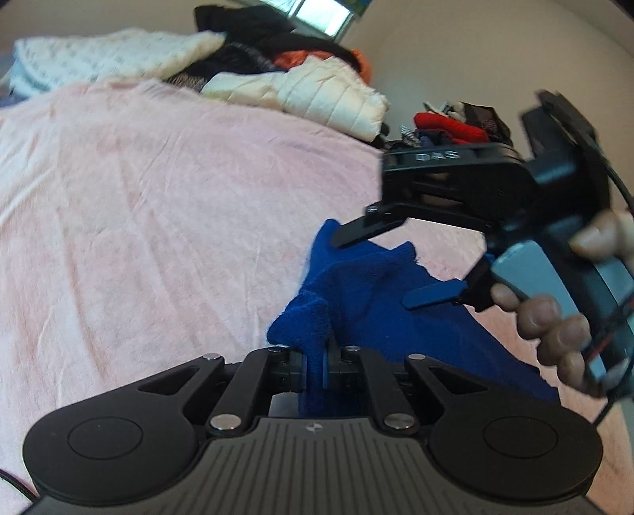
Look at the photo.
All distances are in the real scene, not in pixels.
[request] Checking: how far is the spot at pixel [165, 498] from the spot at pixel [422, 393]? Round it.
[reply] The spot at pixel [165, 498] and the spot at pixel [422, 393] are 7 centimetres apart.
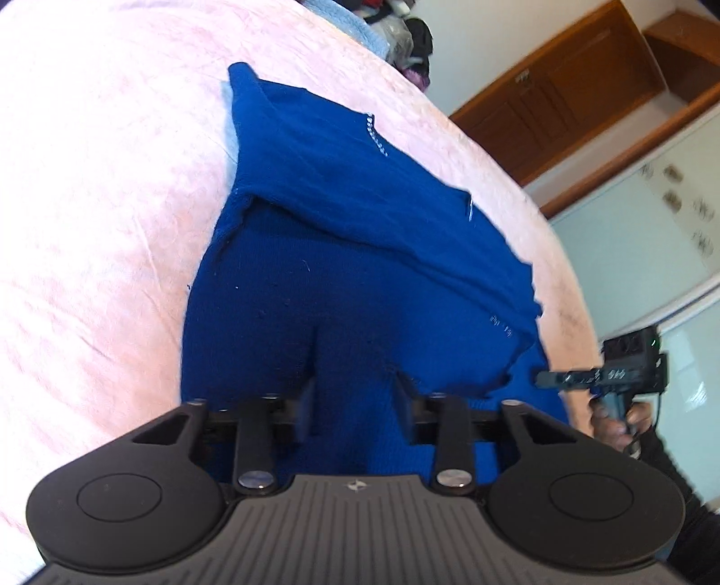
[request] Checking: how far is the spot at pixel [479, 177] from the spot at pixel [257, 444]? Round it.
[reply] The spot at pixel [479, 177] and the spot at pixel [257, 444] are 65 centimetres apart.
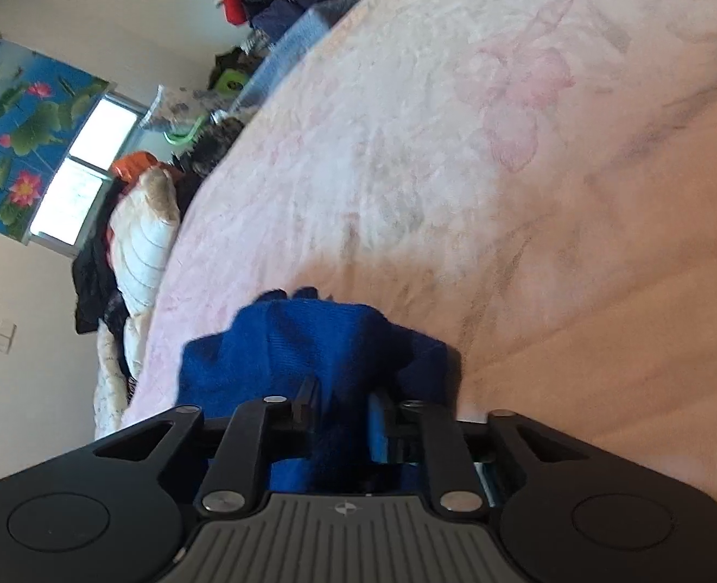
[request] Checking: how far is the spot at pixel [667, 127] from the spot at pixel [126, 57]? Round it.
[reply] The spot at pixel [667, 127] and the spot at pixel [126, 57] are 305 centimetres apart.
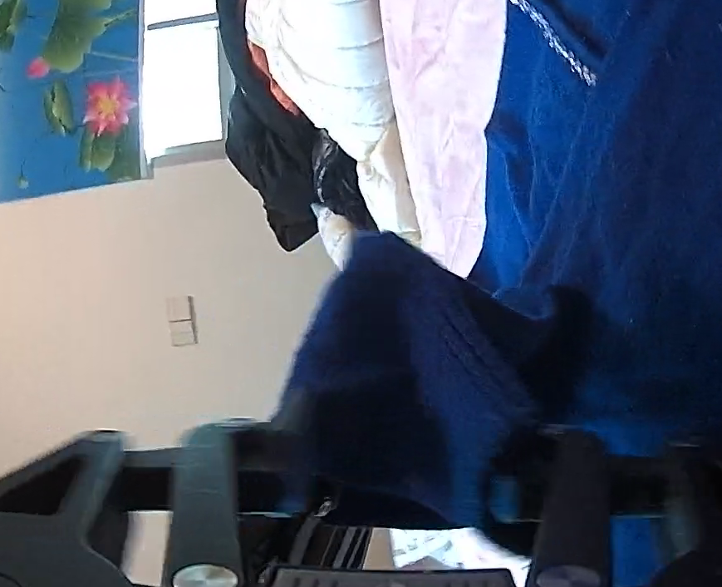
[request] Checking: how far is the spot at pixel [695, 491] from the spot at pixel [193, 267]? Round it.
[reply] The spot at pixel [695, 491] and the spot at pixel [193, 267] are 217 centimetres apart.
